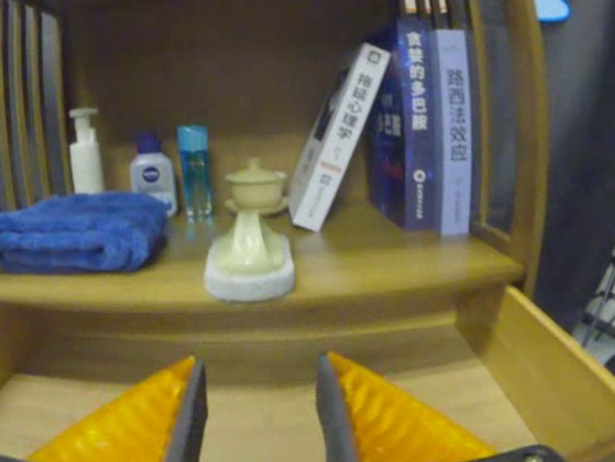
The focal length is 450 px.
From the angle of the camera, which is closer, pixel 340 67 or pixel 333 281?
pixel 333 281

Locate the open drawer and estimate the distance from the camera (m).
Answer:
(554, 365), 0.294 m

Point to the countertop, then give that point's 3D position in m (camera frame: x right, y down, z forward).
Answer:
(362, 262), at (0.052, 0.035, 0.425)

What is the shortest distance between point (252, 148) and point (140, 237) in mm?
316

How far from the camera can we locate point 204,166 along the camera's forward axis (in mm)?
591

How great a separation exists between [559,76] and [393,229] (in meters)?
0.55

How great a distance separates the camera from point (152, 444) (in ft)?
0.30

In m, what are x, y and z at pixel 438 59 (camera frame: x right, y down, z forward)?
(0.144, -0.204, 0.430)

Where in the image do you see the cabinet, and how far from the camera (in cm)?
(225,91), 64.0 cm

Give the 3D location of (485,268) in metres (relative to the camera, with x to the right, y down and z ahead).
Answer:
(0.163, 0.041, 0.388)

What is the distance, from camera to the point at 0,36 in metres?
0.39

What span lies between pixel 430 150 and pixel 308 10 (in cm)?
33.9

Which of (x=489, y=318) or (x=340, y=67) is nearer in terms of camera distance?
(x=489, y=318)

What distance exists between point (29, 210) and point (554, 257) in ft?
3.19

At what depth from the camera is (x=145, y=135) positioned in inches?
23.08

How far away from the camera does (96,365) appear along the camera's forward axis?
435 millimetres

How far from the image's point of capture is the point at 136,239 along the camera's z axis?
0.40 metres

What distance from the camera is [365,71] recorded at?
1.592ft

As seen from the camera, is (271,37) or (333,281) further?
(271,37)

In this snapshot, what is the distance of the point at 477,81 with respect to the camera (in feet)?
1.39
